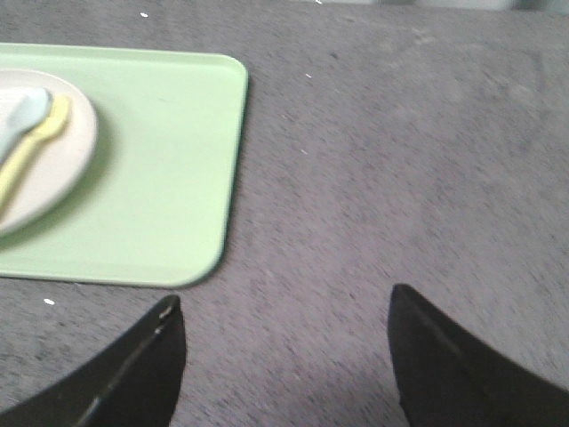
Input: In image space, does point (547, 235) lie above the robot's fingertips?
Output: yes
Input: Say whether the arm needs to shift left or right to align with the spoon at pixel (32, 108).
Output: left
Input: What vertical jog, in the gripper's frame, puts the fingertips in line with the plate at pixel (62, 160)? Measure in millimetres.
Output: 29 mm down
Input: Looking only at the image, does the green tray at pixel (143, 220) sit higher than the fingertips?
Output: yes
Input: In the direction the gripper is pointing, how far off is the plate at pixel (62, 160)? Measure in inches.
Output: ~10.7 in
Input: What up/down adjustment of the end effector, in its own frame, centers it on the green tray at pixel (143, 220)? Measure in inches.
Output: 2.6 in down
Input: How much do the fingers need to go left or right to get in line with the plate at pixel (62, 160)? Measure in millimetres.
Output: 195 mm to the left
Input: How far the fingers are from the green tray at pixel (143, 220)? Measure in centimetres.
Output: ~26.4 cm
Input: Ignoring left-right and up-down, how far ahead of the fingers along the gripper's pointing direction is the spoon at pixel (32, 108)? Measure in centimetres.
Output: ~31.9 cm
